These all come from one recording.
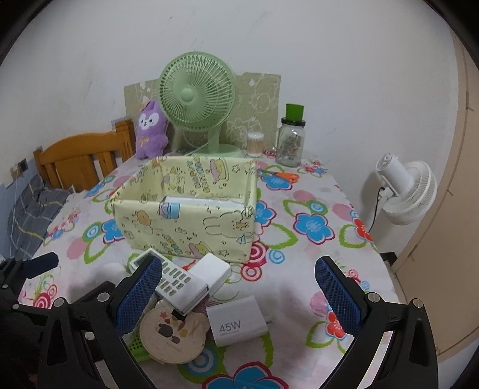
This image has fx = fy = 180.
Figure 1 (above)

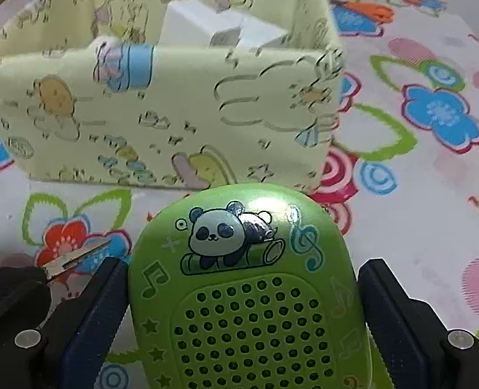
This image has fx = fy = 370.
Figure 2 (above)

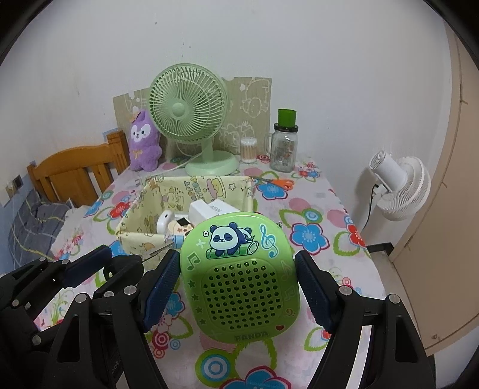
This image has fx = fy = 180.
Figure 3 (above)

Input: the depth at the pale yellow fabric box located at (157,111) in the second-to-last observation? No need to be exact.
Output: about 17 cm
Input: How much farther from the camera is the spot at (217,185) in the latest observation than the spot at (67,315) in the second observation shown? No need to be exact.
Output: 25 cm
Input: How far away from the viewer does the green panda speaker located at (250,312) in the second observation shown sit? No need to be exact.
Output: about 11 cm
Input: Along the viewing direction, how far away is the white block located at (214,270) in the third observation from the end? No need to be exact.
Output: about 22 cm
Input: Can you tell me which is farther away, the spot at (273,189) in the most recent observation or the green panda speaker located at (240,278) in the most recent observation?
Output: the spot at (273,189) in the most recent observation
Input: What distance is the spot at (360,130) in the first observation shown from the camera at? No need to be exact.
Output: about 56 cm
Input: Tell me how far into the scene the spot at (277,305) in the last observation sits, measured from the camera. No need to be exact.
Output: about 10 cm
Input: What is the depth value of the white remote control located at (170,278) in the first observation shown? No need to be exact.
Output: about 19 cm
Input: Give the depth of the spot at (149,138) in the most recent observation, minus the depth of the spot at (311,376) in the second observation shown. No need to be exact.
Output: 43 cm
